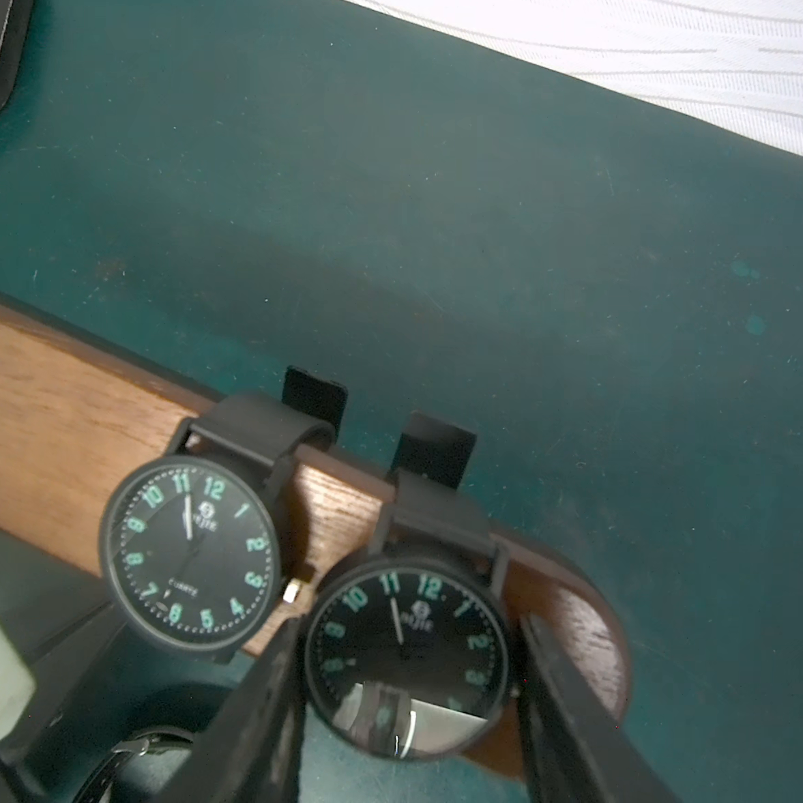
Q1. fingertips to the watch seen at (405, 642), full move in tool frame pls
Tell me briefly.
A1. Estimate: 0 millimetres left, 8 millimetres up and 5 millimetres back.

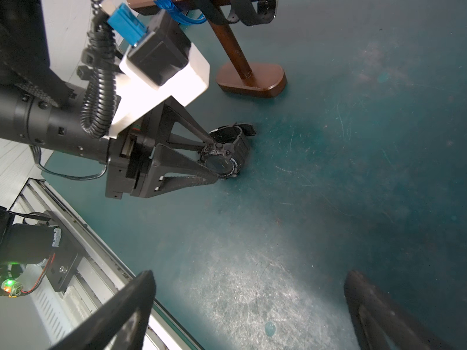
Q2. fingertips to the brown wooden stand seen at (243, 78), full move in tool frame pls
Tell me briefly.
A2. Estimate: 8 millimetres left, 71 millimetres up and 267 millimetres forward.

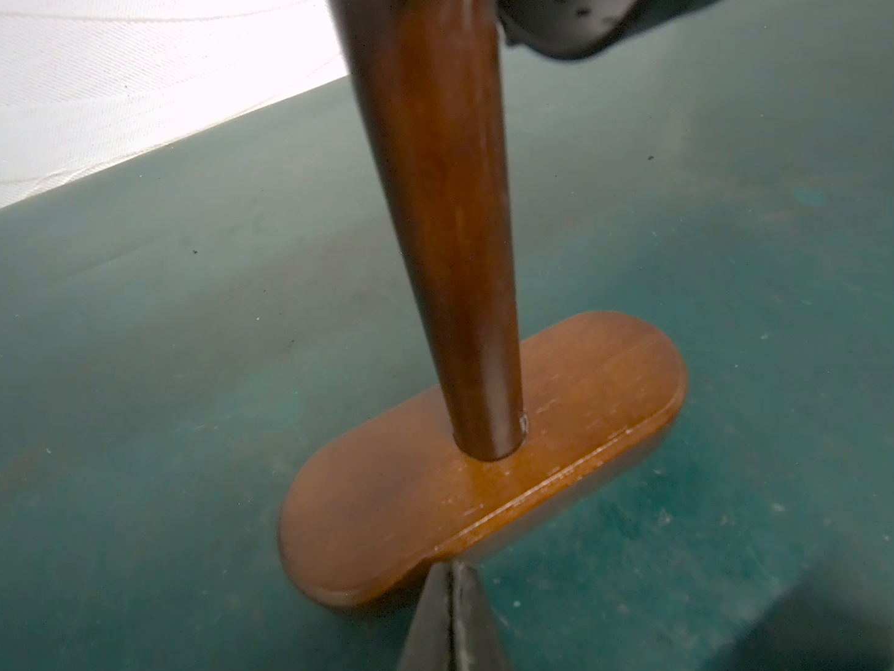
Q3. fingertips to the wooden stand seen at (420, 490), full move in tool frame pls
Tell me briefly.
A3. Estimate: 8 millimetres left, 10 millimetres up and 20 millimetres forward.

